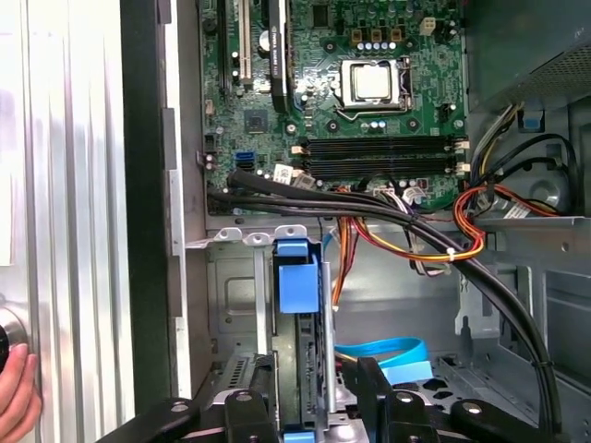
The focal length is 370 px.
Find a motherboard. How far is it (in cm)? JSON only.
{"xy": [329, 94], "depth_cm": 33.9}
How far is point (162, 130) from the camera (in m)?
0.184
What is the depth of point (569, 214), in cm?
34.0
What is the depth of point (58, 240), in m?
0.352
